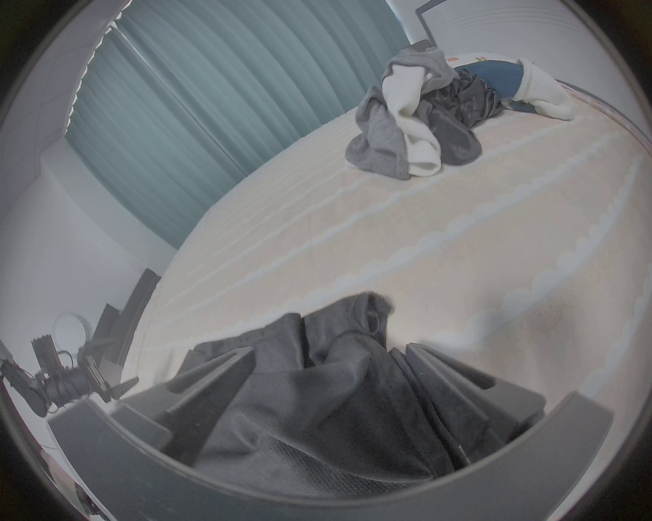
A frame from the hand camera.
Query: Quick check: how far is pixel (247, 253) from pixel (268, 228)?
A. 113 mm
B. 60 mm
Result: B
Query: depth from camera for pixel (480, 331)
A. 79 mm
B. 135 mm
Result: A
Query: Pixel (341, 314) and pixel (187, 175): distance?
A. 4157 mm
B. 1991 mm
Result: B
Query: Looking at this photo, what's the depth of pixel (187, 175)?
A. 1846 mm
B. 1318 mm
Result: B
